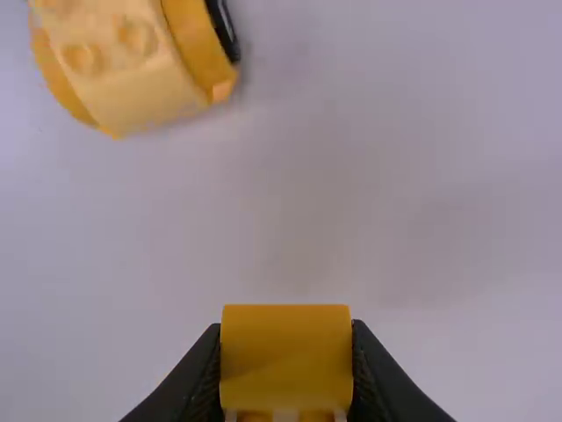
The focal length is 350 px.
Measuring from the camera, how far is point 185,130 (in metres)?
0.142

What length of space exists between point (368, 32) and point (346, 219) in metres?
0.076

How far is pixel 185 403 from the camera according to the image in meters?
0.062

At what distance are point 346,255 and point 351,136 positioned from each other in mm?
56

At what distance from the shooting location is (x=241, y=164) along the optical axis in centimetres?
14.7

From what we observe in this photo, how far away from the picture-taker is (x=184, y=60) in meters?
0.102

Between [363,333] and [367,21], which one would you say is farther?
[367,21]

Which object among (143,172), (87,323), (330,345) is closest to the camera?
(330,345)

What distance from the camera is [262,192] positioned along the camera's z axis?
0.152 metres

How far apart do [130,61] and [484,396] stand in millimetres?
243

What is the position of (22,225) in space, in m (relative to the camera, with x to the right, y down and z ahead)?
(-0.122, 0.005, 0.160)

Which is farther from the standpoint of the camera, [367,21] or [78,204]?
[78,204]

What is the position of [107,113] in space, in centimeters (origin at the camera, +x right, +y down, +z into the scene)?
(-5.4, -3.1, 10.5)

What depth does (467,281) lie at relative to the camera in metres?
0.169

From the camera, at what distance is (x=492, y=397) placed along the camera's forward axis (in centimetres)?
20.0

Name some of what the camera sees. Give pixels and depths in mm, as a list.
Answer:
- yellow block (285, 369): 81 mm

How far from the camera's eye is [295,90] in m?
0.135

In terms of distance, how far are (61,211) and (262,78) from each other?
0.109m
